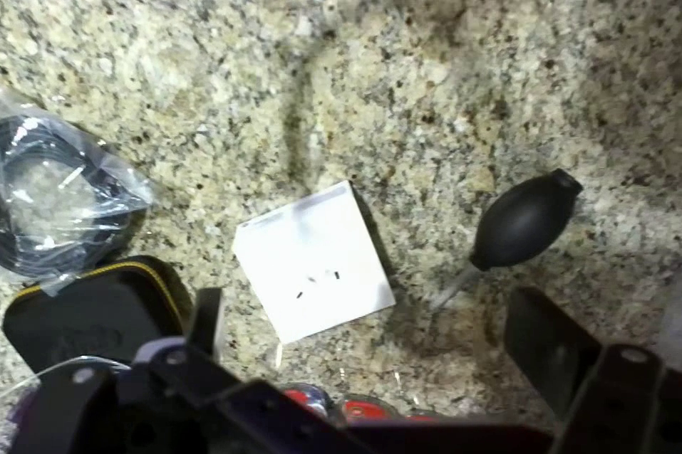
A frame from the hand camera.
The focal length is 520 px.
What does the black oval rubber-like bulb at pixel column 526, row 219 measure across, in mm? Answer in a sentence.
The breadth of the black oval rubber-like bulb at pixel column 526, row 219 is about 50 millimeters.
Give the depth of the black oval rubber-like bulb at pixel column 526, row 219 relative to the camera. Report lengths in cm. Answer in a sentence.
In this image, the depth of the black oval rubber-like bulb at pixel column 526, row 219 is roughly 38.5 centimeters.
